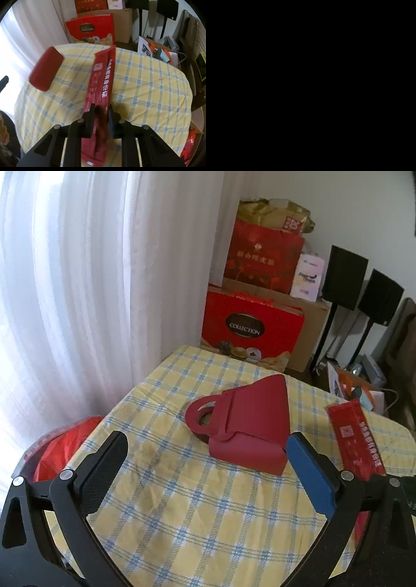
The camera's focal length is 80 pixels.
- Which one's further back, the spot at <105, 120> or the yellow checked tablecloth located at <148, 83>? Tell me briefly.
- Looks like the yellow checked tablecloth located at <148, 83>.
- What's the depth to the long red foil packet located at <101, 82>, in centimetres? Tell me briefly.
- 13.6 centimetres, roughly.
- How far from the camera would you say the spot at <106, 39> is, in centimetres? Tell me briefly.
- That's 45.2 centimetres.
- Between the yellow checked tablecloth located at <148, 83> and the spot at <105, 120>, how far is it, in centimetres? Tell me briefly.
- Approximately 11.9 centimetres.
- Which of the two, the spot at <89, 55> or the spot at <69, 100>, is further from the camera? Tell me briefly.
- The spot at <89, 55> sits farther back.
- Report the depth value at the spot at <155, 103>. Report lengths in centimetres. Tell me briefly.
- About 12.7 centimetres from the camera.
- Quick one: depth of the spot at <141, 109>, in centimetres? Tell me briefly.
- Its depth is about 12.8 centimetres.
